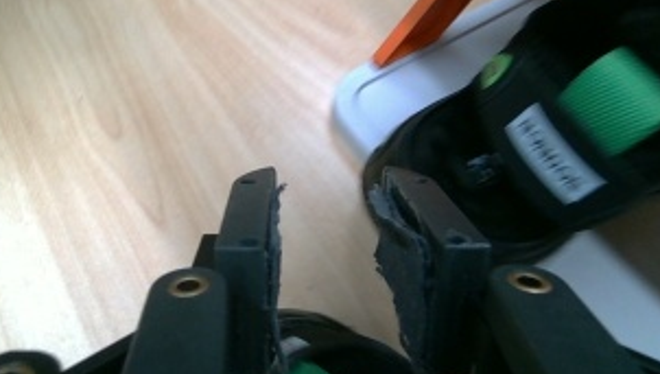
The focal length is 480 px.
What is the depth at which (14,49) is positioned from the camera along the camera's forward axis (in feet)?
0.727

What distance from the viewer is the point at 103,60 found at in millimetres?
224

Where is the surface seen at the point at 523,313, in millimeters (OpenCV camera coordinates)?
(25, 16, 64)

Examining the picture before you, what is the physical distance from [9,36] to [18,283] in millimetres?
133

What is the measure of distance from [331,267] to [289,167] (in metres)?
0.048

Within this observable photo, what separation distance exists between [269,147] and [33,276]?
0.354 ft

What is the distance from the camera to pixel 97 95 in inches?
8.45

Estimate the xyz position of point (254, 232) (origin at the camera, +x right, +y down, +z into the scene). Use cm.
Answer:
(-1.2, 0.7, 7.7)

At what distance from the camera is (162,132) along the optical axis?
0.687 feet

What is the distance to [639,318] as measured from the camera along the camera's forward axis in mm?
183

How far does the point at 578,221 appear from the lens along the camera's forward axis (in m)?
0.130

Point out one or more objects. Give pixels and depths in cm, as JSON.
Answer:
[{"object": "green insole", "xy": [623, 101], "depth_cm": 12.1}]

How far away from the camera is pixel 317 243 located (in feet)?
0.635

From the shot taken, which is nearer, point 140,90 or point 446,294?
point 446,294

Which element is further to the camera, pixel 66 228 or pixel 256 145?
pixel 256 145

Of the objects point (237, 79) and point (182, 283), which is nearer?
point (182, 283)

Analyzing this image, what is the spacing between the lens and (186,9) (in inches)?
9.61
